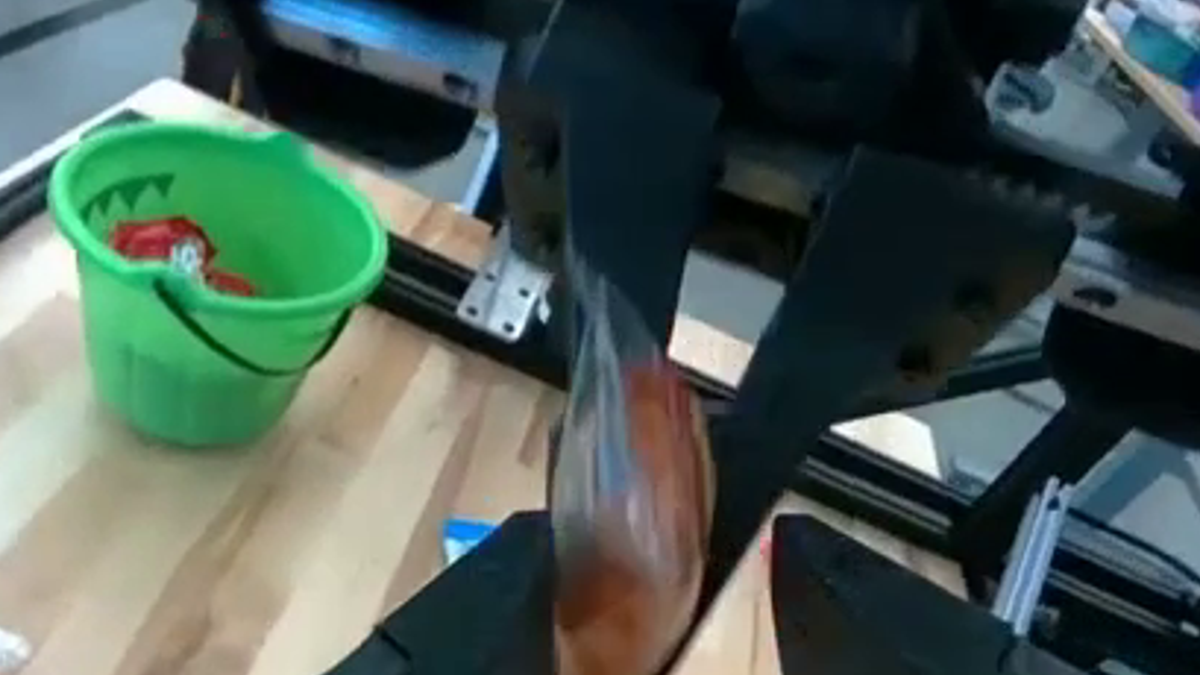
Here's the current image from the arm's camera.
### Not the length, the width: how wide is the green bucket at pixel x=203, y=353?
6.1 in

### Please tell me the depth of the green bucket at pixel x=203, y=353 as seen from the camera.
18.2 in

